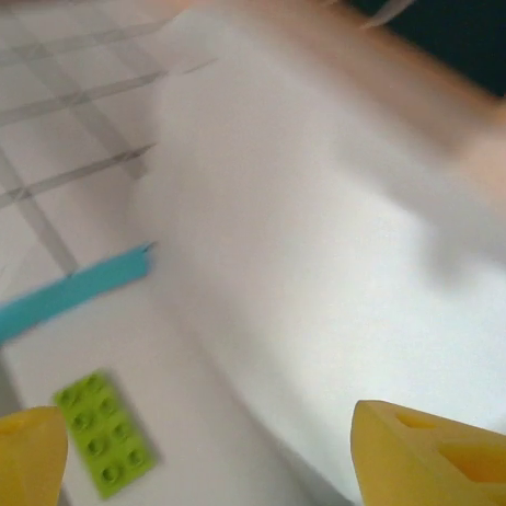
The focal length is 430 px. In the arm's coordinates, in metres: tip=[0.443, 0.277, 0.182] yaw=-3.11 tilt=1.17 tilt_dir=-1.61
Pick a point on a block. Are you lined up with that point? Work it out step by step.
Block: pixel (104, 433)
Spot straight below the gripper: below the picture
Error right in the picture ~ -0.030 m
Error up in the picture ~ 0.050 m
Picture right, in the arm's axes = (cos(yaw), sin(yaw)) = (cos(-3.11), sin(-3.11)) = (-1.000, -0.032)
Picture up, in the arm's axes = (-sin(yaw), cos(yaw)) = (0.032, -1.000)
Move = error right * picture right + error up * picture up = -0.030 * (-1.000, -0.032) + 0.050 * (0.032, -1.000) = (0.032, -0.049) m
New position = tip + move = (0.443, 0.277) + (0.032, -0.049) = (0.475, 0.228) m
Length of the move = sqrt(0.032**2 + (-0.049)**2) = 0.059 m
Lined up (within 0.02 m)? 0.059 >= 0.02, so no
